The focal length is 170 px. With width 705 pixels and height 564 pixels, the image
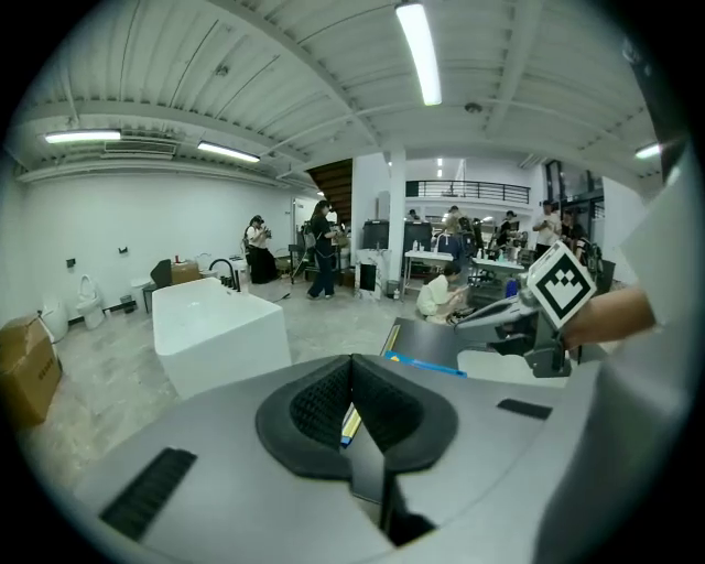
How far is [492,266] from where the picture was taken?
1.870m

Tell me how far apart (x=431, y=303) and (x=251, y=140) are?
144.18 inches

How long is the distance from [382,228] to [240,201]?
11.282 ft

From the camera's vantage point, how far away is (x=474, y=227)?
233.5 cm

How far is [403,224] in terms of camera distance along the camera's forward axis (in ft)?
8.747

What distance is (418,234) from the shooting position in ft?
9.040

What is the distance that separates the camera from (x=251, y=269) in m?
3.216

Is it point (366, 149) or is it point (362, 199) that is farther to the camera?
point (362, 199)

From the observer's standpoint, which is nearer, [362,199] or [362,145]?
[362,145]

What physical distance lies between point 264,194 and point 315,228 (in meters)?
2.894

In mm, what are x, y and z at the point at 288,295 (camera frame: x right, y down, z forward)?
(-1084, 340, 2774)

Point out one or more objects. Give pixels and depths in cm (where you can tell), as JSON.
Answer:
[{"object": "staircase", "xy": [331, 183], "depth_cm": 388.6}, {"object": "ribbed white ceiling", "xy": [277, 76]}]

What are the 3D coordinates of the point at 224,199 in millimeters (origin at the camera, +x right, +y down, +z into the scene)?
(-2887, -1753, 3059)

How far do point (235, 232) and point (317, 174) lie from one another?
2.481 meters

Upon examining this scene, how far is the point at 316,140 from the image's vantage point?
2.569m

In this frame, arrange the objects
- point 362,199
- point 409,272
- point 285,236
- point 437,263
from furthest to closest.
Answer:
point 285,236 > point 362,199 > point 409,272 > point 437,263

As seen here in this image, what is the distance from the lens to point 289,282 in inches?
136.62

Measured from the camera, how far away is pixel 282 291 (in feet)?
9.696
